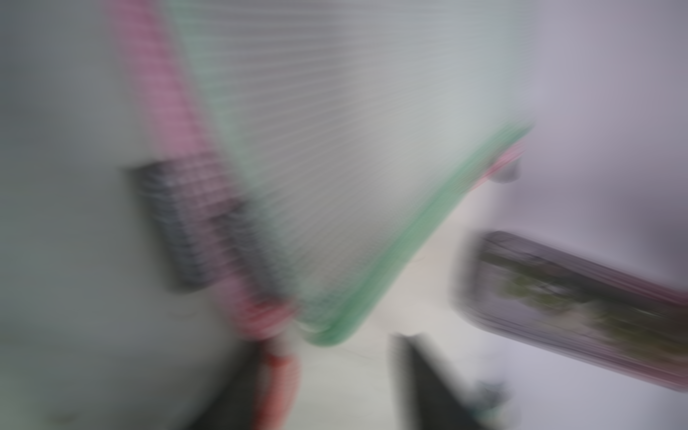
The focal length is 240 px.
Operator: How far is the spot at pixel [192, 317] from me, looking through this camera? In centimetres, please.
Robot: 7.7 cm.
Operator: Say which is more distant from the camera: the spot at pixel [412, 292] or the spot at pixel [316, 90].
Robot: The spot at pixel [412, 292].
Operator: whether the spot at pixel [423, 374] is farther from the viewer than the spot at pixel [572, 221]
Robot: No.
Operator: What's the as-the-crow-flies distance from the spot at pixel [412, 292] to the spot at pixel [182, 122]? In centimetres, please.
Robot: 17.2 cm.
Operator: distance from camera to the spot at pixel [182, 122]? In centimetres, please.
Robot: 6.1 cm.
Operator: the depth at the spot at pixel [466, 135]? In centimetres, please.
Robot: 19.0 cm.
